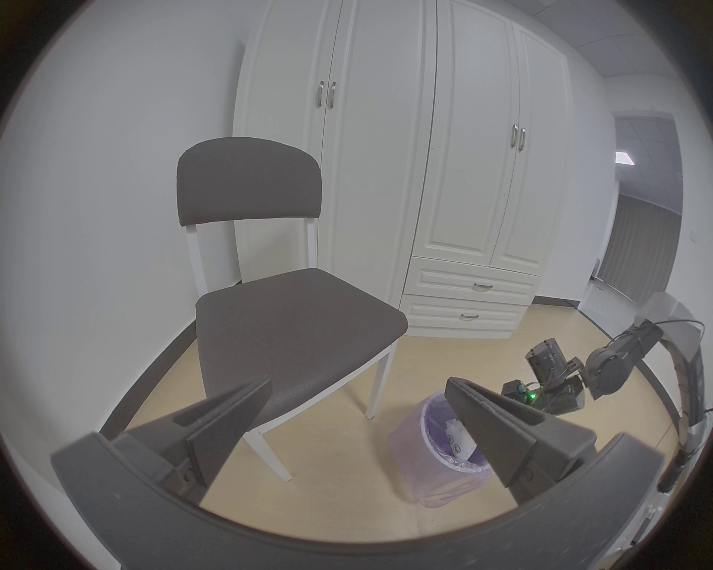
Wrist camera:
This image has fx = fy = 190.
Quick one: depth of point x=508, y=184?
A) 62.9 centimeters
B) 40.0 centimeters
C) 98.9 centimeters
D) 25.4 centimeters
A) 62.9 centimeters
Quick one: depth of point x=414, y=206?
A) 37.3 centimeters
B) 19.7 centimeters
C) 70.9 centimeters
C) 70.9 centimeters
Quick one: depth of point x=328, y=366?
A) 13.4 centimeters
B) 27.1 centimeters
C) 54.7 centimeters
B) 27.1 centimeters
Quick one: depth of point x=199, y=230?
A) 149.9 centimeters
B) 579.3 centimeters
C) 294.7 centimeters
D) 76.3 centimeters
D) 76.3 centimeters
Quick one: depth of point x=293, y=199?
A) 48.6 centimeters
B) 33.3 centimeters
A) 48.6 centimeters
Quick one: depth of point x=212, y=195?
A) 34.3 centimeters
B) 4.4 centimeters
C) 17.3 centimeters
D) 8.7 centimeters
A) 34.3 centimeters
what depth is point x=227, y=184 at
A) 16.4 centimeters
B) 35.8 centimeters
C) 3.4 centimeters
D) 7.5 centimeters
B) 35.8 centimeters
